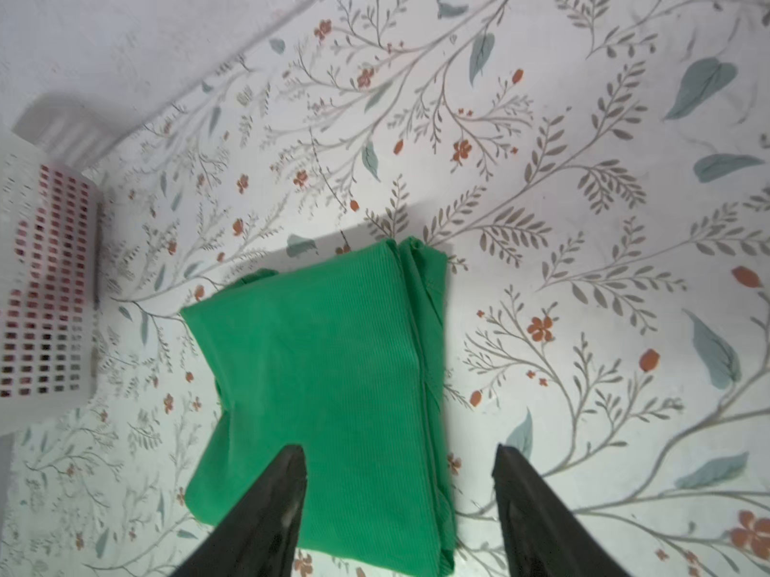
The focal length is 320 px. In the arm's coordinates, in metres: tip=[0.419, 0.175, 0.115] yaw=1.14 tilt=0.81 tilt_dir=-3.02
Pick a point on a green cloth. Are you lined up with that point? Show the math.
Green cloth: at (321, 341)
Where the gripper would land, going straight down: (484, 408)
Offset right in the image ~ -0.086 m
Offset up in the image ~ 0.036 m
Image right, in the arm's axes = (cos(yaw), sin(yaw)) = (cos(1.14), sin(1.14)) = (0.418, 0.909)
Image up, in the arm's axes = (-sin(yaw), cos(yaw)) = (-0.909, 0.418)
Move = offset right * image right + offset up * image up = -0.086 * (0.418, 0.909) + 0.036 * (-0.909, 0.418) = (-0.069, -0.063) m
New position = tip + move = (0.419, 0.175) + (-0.069, -0.063) = (0.350, 0.112) m
Length of the move = sqrt((-0.069)**2 + (-0.063)**2) = 0.093 m
Lined up (within 0.02 m)? 0.093 >= 0.02, so no
